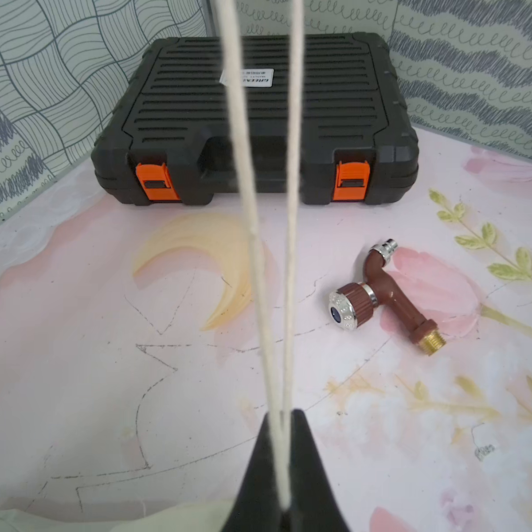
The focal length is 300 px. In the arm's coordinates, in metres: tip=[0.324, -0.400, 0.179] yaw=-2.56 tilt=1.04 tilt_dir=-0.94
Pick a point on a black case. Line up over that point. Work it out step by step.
Black case: pixel (167, 126)
Spot straight below the gripper: (301, 450)
Gap right in the picture ~ -0.143 m
Gap up in the picture ~ 0.298 m
Picture right, in the arm's axes = (cos(yaw), sin(yaw)) = (cos(-2.56), sin(-2.56)) = (-0.836, -0.549)
Picture up, in the arm's axes = (-sin(yaw), cos(yaw)) = (0.549, -0.836)
Move = gap right * picture right + gap up * picture up = -0.143 * (-0.836, -0.549) + 0.298 * (0.549, -0.836) = (0.283, -0.171) m
New position = tip + move = (0.324, -0.400) + (0.283, -0.171) = (0.607, -0.571) m
Distance to move = sqrt(0.283**2 + (-0.171)**2) = 0.331 m
Lined up before moving (within 0.02 m)? 0.331 >= 0.02, so no
